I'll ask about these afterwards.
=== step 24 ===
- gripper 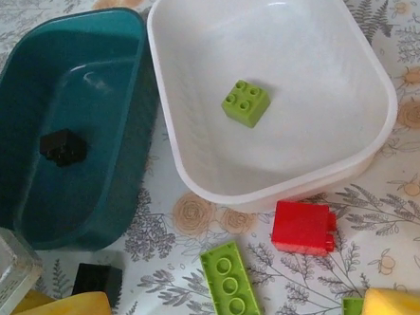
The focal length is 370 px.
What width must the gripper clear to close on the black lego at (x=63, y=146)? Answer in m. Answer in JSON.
{"answer_m": 0.042}
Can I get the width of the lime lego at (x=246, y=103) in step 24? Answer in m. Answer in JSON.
{"answer_m": 0.036}
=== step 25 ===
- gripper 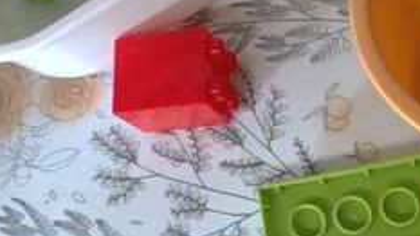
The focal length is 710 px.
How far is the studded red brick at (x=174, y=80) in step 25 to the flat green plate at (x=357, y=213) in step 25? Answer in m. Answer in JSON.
{"answer_m": 0.081}
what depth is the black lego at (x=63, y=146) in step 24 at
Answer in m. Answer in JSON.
{"answer_m": 0.357}
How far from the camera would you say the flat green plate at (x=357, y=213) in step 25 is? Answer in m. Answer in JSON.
{"answer_m": 0.244}
